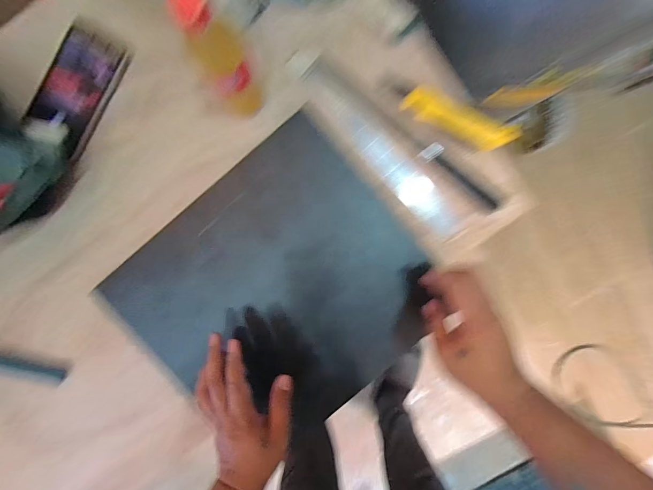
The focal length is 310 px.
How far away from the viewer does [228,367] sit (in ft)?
1.128

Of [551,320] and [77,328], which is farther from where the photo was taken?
[551,320]

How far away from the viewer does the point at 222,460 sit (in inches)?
13.51

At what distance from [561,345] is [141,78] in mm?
1285

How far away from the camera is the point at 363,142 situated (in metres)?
0.419

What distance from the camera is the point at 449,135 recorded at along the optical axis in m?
0.412

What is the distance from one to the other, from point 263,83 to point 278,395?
38.6cm

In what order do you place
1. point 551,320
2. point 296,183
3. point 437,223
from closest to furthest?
point 296,183 < point 437,223 < point 551,320

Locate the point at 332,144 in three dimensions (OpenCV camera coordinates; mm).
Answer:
(7, -133, 410)

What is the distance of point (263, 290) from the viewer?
1.359 ft

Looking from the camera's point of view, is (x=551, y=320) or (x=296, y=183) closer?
(x=296, y=183)

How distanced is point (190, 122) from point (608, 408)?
4.690 feet

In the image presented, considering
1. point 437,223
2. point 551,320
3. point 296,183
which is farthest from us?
point 551,320

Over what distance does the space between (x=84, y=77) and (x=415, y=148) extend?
17.20 inches

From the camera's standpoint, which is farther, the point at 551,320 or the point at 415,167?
the point at 551,320

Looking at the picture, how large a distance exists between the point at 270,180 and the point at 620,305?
4.049ft

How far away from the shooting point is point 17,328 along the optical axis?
43.8 cm

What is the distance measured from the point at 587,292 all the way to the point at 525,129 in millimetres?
587

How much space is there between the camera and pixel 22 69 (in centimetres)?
36.4

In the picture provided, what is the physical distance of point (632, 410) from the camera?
3.318ft

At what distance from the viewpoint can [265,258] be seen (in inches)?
15.97

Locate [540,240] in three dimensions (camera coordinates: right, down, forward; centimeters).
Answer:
(67.3, -1.4, 97.7)

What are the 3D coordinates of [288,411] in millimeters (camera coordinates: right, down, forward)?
(-45, 197, 368)
